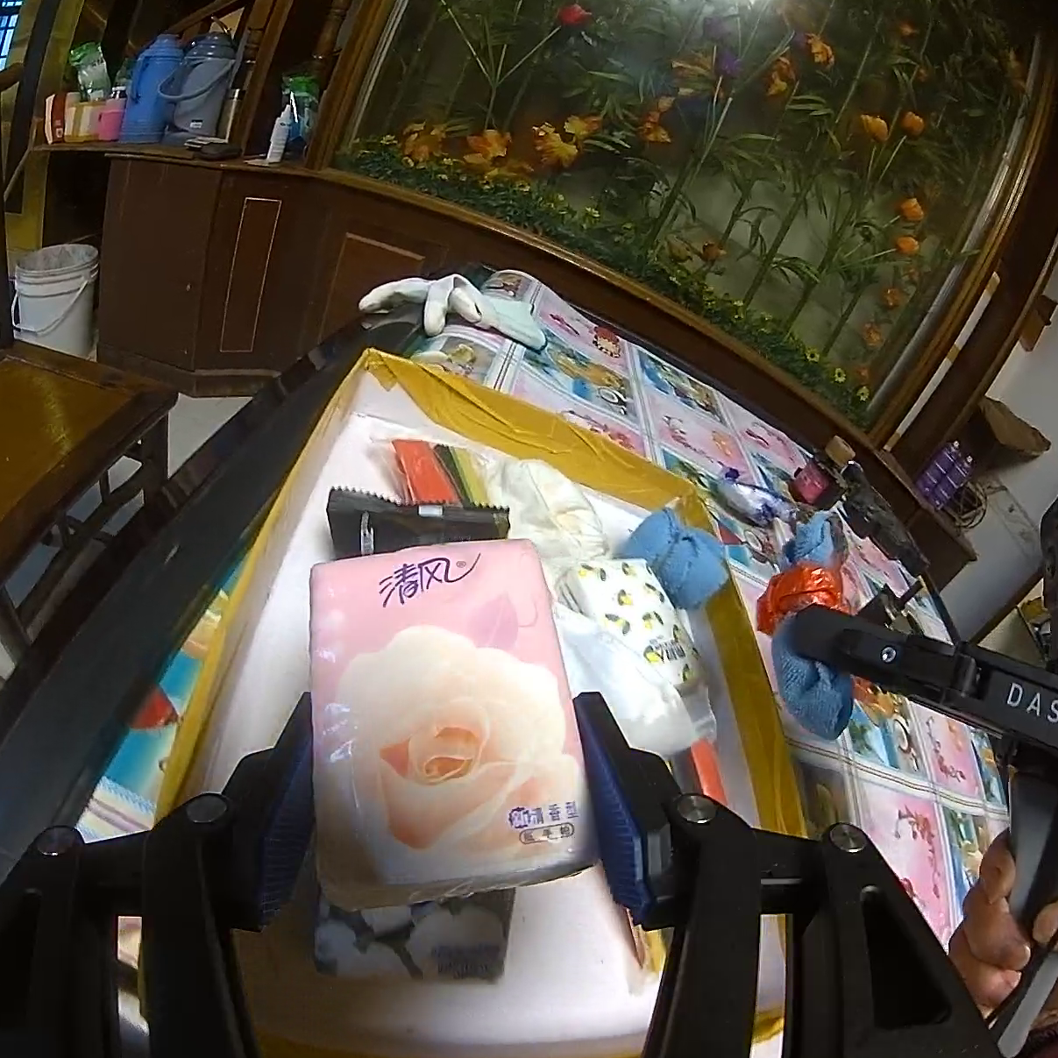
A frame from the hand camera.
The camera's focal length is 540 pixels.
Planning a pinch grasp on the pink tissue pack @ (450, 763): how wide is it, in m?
0.051

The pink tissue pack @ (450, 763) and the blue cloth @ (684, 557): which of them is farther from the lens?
blue cloth

